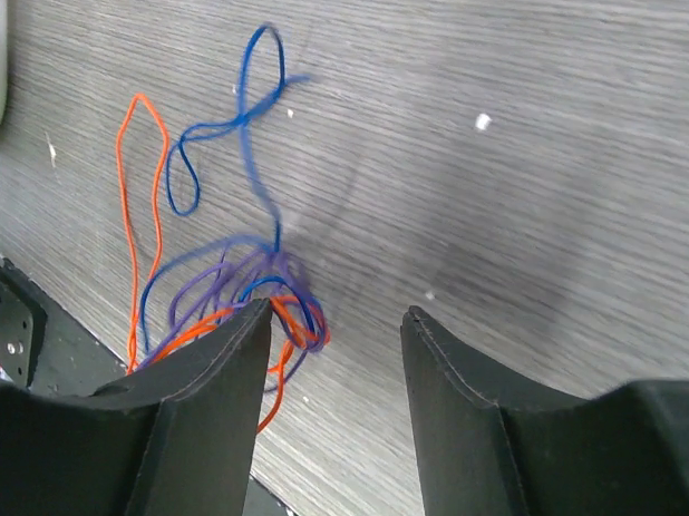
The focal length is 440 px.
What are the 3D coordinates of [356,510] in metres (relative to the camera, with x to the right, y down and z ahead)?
(0.005, 0.109, 0.186)

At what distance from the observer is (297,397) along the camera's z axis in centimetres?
19.6

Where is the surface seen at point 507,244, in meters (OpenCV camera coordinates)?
(0.054, -0.004, 0.143)

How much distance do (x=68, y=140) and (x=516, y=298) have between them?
0.914 ft

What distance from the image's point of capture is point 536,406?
0.06 m

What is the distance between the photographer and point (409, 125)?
0.513 ft

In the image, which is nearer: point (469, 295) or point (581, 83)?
point (581, 83)

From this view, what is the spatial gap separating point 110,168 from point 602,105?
246mm

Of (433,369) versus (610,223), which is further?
(610,223)

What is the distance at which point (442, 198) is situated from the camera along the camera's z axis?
153 millimetres

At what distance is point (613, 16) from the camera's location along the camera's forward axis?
12.2cm

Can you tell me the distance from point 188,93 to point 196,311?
109 millimetres

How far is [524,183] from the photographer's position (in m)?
0.14

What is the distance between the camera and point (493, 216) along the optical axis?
0.474 ft

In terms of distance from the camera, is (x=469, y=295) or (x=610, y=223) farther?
(x=469, y=295)

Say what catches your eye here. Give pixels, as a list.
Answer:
- blue cable (243, 118)

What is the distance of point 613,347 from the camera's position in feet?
0.43
